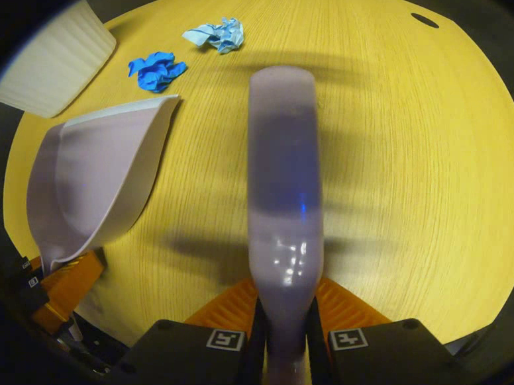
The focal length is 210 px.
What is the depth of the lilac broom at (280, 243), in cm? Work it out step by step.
Real size ≈ 3.5 cm
Endpoints: (248, 245), (322, 242)
Size in pixels = √((322 - 248)² + (245 - 242)²) = 74 px
Distance from the camera = focal length · real size / size in pixels = 210 · 3.5 / 74 = 9.9 cm
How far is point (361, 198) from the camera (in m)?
0.138
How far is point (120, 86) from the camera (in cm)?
15.4
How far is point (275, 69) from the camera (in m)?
0.104
